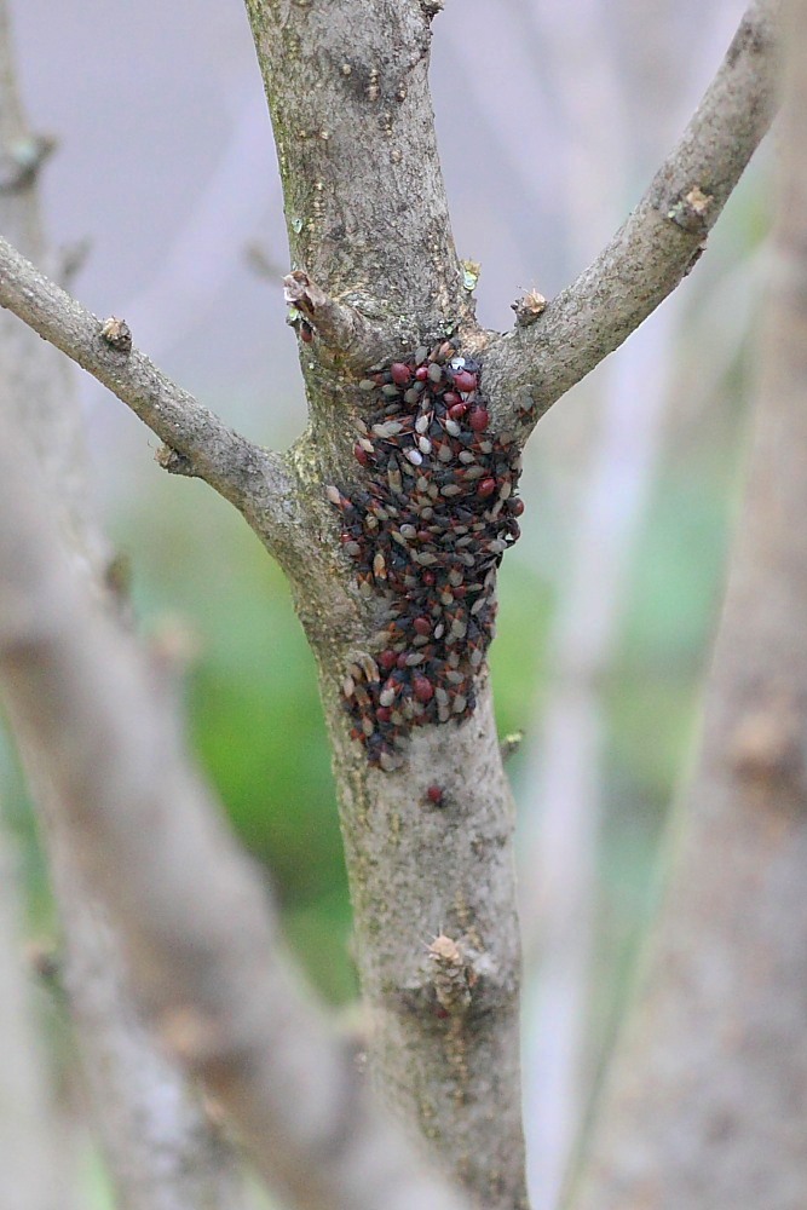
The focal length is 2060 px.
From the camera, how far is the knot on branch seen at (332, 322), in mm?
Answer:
375
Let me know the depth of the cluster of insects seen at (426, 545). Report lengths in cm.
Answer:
39.3
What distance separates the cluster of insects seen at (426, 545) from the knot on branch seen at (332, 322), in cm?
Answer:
4.7
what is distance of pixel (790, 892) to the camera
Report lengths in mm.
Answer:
312
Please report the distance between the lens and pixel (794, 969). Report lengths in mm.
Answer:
315
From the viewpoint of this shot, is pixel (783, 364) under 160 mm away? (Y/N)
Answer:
N
